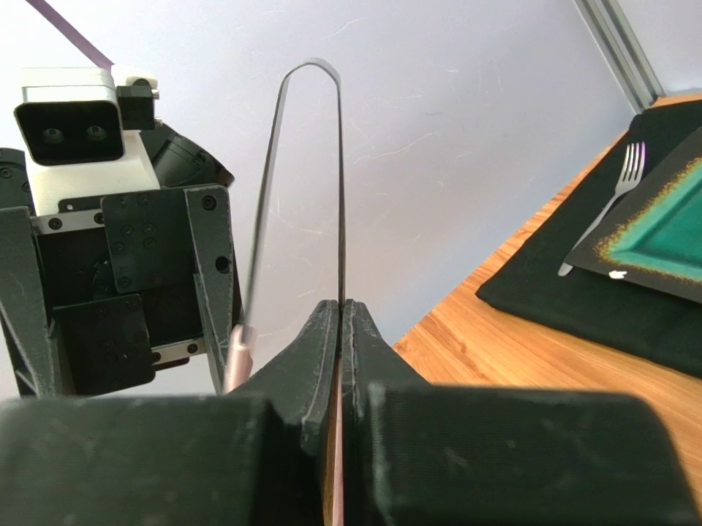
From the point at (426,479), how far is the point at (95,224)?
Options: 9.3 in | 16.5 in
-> 9.3 in
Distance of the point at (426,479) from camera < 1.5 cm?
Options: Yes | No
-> No
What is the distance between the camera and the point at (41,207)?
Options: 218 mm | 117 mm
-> 218 mm
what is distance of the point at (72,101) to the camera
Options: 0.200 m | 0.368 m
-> 0.200 m
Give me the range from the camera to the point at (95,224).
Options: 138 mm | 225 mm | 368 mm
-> 225 mm
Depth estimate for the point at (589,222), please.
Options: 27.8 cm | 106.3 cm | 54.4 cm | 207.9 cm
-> 54.4 cm
